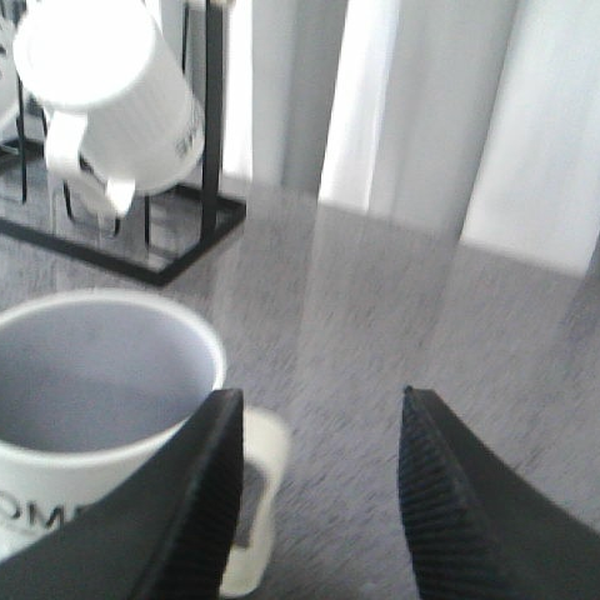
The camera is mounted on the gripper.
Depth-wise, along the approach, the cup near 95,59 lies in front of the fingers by 24.8 centimetres.
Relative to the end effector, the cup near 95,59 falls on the left.
